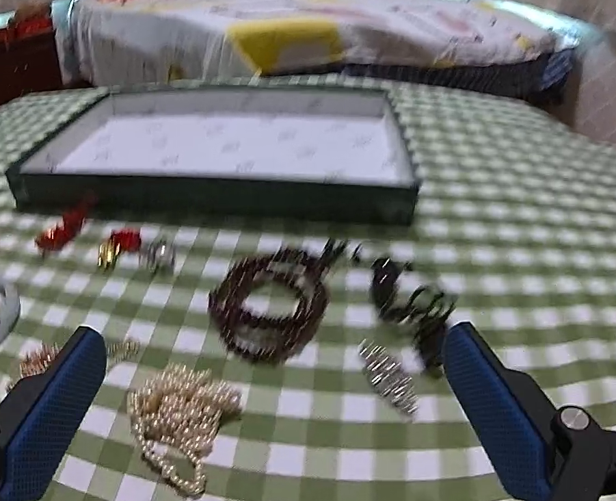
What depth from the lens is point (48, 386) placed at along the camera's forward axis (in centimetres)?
7.7

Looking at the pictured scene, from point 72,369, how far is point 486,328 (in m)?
0.212

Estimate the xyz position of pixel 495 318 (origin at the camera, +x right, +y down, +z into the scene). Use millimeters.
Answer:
(112, 42, 231)

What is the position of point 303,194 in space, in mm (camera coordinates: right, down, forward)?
(-3, -37, 281)

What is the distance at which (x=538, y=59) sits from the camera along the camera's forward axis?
3.819 ft

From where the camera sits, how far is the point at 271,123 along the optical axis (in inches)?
17.47

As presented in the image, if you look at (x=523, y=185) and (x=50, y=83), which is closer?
(x=523, y=185)

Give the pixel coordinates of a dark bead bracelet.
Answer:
[271,304]

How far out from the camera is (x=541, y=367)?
20.1 cm

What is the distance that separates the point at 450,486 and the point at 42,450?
15.7cm

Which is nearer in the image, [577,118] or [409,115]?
[409,115]

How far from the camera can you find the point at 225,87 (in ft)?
1.464

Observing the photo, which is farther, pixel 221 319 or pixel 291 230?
pixel 291 230

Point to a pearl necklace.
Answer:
[178,417]

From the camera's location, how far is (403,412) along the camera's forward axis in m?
0.185

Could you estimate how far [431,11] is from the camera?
1.049m

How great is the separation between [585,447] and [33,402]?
0.112m

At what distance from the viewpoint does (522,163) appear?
395mm

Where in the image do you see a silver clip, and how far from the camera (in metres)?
(390,379), 0.199 metres

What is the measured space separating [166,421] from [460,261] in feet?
0.674
